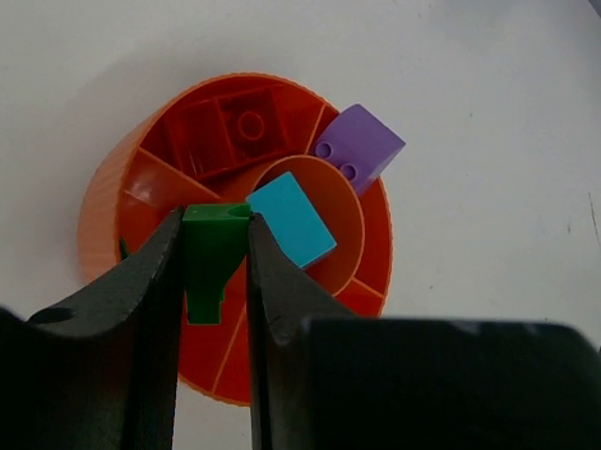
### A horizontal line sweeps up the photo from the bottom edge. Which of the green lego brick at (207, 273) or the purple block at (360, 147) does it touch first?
the green lego brick

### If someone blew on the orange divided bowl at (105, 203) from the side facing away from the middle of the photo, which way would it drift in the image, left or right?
right

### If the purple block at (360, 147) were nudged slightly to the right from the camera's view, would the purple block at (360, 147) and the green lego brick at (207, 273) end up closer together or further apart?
further apart

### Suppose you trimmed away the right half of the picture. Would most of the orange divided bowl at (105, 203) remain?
yes

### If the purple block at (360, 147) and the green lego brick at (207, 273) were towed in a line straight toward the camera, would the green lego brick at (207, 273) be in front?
yes

